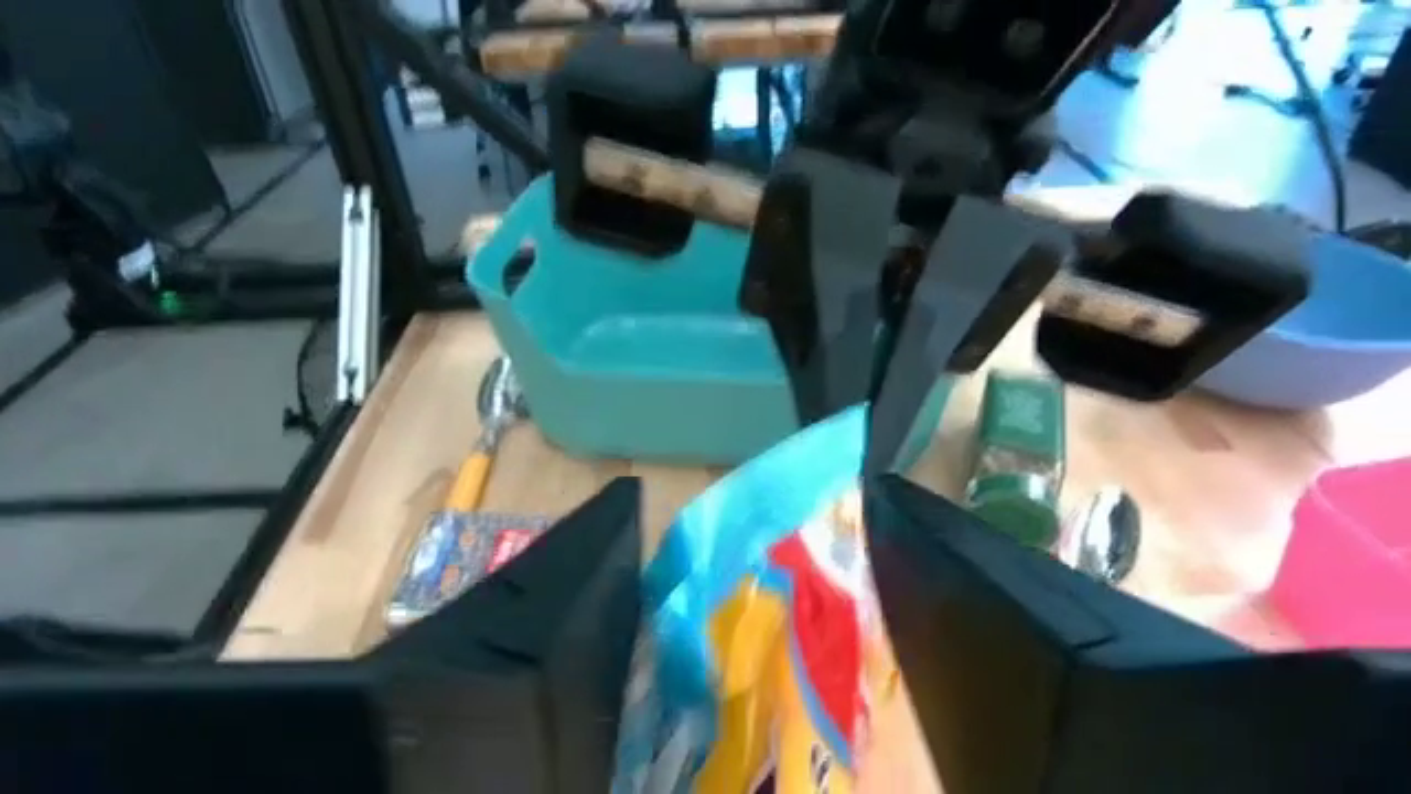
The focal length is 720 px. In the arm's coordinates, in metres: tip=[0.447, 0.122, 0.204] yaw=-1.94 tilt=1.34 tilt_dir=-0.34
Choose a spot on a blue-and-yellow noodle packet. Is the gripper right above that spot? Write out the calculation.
Blue-and-yellow noodle packet: pixel (761, 662)
Spot straight below the gripper: (770, 515)
Offset right in the image: about -0.003 m
Offset up in the image: about -0.023 m
Image right, in the arm's axes = (cos(yaw), sin(yaw)) = (cos(-1.94), sin(-1.94)) = (-0.361, -0.933)
Image up, in the arm's axes = (-sin(yaw), cos(yaw)) = (0.933, -0.361)
Move = offset right * image right + offset up * image up = -0.003 * (-0.361, -0.933) + (-0.023) * (0.933, -0.361) = (-0.020, 0.011) m
Goal = tip + move = (0.447, 0.122) + (-0.020, 0.011) = (0.427, 0.133) m
Distance to move = sqrt((-0.020)^2 + 0.011^2) = 0.023 m
Lined up (within 0.02 m)? 0.023 >= 0.02, so no
